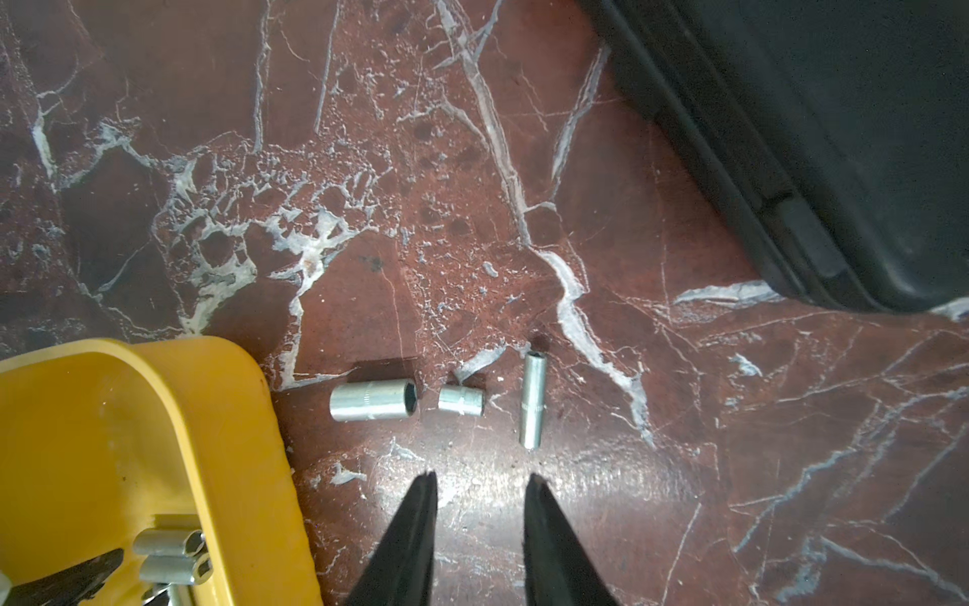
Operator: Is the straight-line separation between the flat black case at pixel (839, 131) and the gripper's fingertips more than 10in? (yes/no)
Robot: No
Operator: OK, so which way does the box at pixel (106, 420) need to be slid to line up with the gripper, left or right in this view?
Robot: Right
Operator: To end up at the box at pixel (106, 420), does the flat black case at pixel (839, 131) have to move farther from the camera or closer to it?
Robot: Farther
